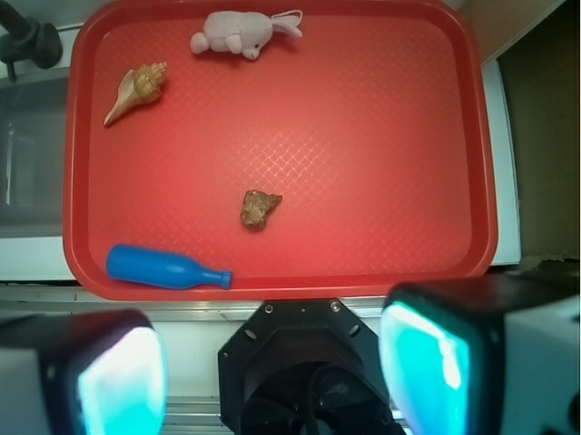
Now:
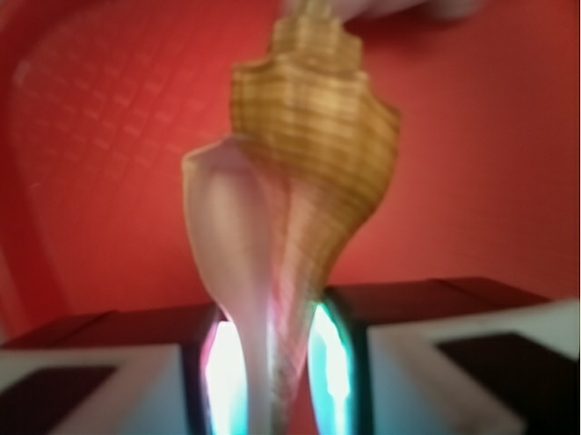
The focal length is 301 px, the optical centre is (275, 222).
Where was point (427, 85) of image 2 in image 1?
[246, 74]
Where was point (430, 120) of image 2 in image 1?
[241, 86]
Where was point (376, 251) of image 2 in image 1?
[203, 123]
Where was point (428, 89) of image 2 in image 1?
[245, 75]
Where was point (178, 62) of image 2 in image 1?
[165, 40]
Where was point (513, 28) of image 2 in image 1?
[296, 62]
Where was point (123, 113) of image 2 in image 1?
[142, 50]
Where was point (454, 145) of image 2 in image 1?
[247, 97]
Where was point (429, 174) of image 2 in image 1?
[233, 104]
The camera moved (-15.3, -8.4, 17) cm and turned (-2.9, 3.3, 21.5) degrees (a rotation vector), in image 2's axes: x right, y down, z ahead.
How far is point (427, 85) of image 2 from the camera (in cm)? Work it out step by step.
Same point in image 1: (246, 74)
Lens distortion: small
With the camera's turn undone = (246, 74) rotated by (2.9, -3.3, -21.5) degrees = (170, 78)
Disparity in x = 170 - 427 = -257 px
Pixels from centre = 170 - 275 = -105 px
Depth = (focal length * move right - pixels from centre * move ahead) / disparity = (301 * (-15.3) - (-105) * 17) / (-257) = (-4605.3 - (-1785)) / (-257) = -2820.3 / (-257) = 11.0 cm
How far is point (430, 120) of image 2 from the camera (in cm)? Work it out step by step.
Same point in image 1: (241, 86)
Lens distortion: small
With the camera's turn undone = (241, 86) rotated by (2.9, -3.3, -21.5) degrees = (170, 92)
Disparity in x = 170 - 430 = -260 px
Pixels from centre = 170 - 275 = -105 px
Depth = (focal length * move right - pixels from centre * move ahead) / disparity = (301 * (-15.3) - (-105) * 17) / (-260) = (-4605.3 - (-1785)) / (-260) = -2820.3 / (-260) = 10.8 cm
